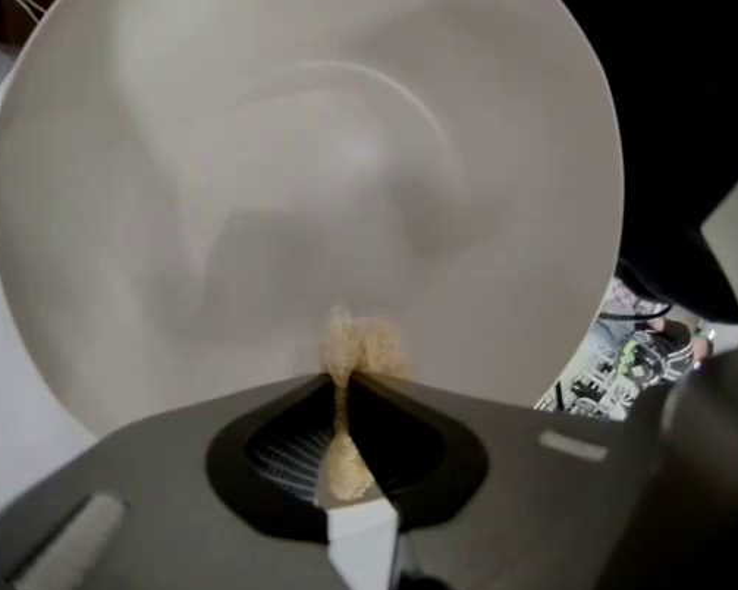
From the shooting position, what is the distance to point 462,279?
16.1 centimetres

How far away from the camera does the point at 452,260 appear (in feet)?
0.515

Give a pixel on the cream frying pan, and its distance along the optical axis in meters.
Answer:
(301, 159), 0.112 meters

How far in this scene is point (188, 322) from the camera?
0.111 metres

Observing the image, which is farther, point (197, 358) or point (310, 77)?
point (197, 358)

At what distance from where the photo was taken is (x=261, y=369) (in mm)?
131

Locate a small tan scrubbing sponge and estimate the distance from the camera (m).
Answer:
(361, 342), 0.120 m

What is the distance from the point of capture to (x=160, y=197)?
0.085 m

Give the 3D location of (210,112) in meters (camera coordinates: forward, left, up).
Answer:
(0.078, 0.085, 0.101)

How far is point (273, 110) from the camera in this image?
0.093m

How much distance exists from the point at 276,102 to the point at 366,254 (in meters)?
0.108

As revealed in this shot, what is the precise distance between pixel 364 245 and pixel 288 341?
7.8 centimetres

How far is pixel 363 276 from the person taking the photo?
14.1 centimetres

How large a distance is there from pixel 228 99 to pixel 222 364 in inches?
6.45

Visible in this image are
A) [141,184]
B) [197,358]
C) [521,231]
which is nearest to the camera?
[141,184]

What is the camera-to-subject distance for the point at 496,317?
0.563ft

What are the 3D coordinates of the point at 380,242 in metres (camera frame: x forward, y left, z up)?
(0.141, -0.008, 0.034)

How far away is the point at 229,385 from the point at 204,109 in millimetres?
172

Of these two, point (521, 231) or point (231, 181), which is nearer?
point (231, 181)
